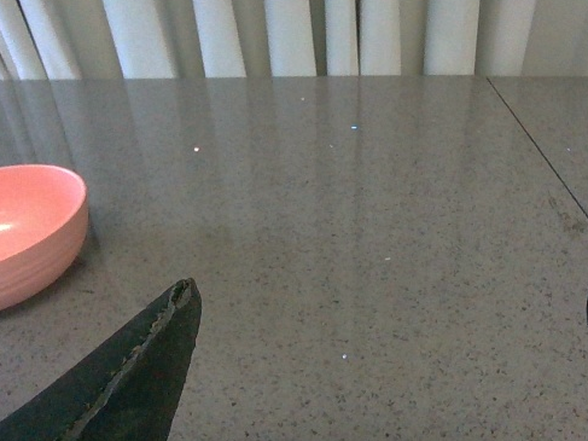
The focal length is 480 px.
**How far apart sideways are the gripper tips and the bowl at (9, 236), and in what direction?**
Left by 262 mm.

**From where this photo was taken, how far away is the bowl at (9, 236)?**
Around 364 mm.

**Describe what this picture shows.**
A pink bowl sits at the left on a grey speckled surface, with a dark gripper finger in the lower left and white vertical panels or folds in the background.

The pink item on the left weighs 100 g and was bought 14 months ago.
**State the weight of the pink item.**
100 g

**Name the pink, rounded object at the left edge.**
It is a bowl.

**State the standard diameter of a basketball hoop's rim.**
18 inches (about 46 cm)

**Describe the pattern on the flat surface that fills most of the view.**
It is finely speckled with small light and dark flecks.

